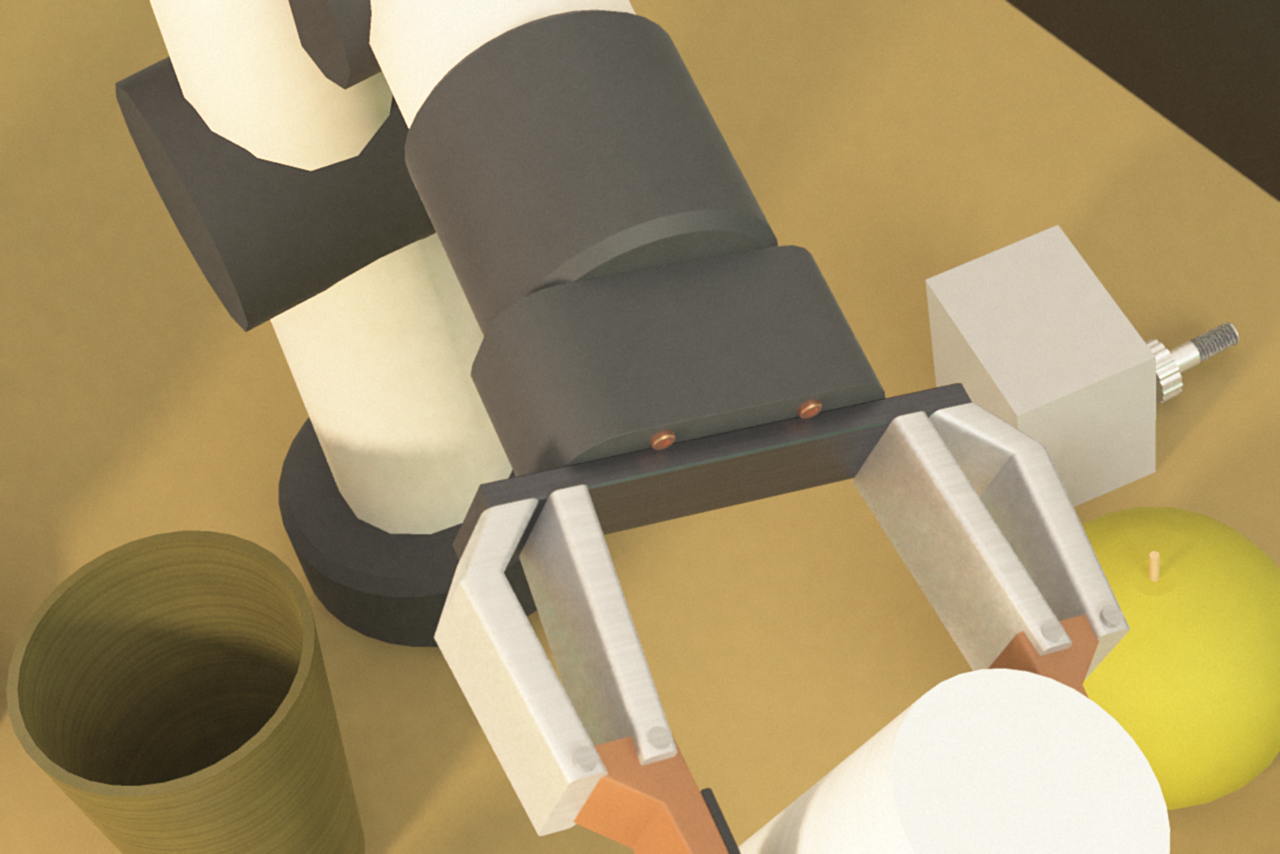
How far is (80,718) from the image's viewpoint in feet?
2.340

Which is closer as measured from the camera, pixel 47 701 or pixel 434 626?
pixel 47 701

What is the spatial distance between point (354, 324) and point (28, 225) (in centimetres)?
28.1

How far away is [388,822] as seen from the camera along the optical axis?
0.764 metres

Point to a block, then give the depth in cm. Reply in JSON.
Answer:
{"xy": [1050, 359], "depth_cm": 76.3}

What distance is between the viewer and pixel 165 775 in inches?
29.66

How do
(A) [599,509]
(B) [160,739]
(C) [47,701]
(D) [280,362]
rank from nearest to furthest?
(A) [599,509] → (C) [47,701] → (B) [160,739] → (D) [280,362]

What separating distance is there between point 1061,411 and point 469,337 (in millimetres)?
174

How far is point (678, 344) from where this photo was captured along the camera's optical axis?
517 millimetres

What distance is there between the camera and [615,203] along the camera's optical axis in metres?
0.518

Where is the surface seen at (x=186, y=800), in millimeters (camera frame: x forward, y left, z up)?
(659, 115, -95)

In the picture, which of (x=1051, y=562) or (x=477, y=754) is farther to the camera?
(x=477, y=754)

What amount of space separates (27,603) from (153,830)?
0.607ft

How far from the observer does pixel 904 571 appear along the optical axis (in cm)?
79.2

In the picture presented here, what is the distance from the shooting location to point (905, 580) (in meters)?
0.790

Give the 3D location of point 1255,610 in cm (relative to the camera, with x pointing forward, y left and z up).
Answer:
(68.2, -16.1, -4.8)

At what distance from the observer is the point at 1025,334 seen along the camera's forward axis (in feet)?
2.529

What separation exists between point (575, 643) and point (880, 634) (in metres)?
0.299
